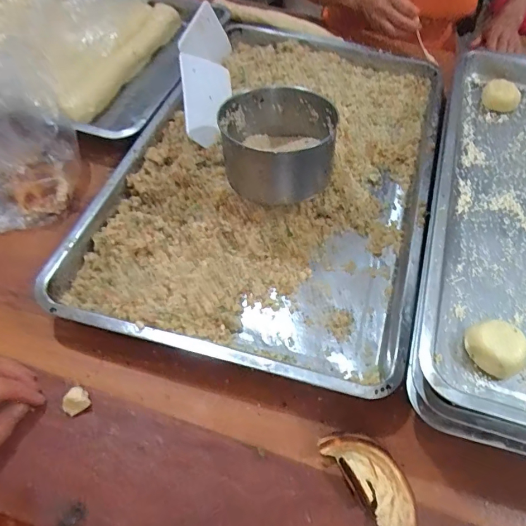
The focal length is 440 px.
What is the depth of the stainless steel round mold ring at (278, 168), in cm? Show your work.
Edges: (217, 121), (338, 121)
Real span ≈ 14.8 cm
Apparent span = 338 − 217 = 121 px
Depth = focal length × real span / apparent span = 440 × 14.8 / 121 = 53.8 cm
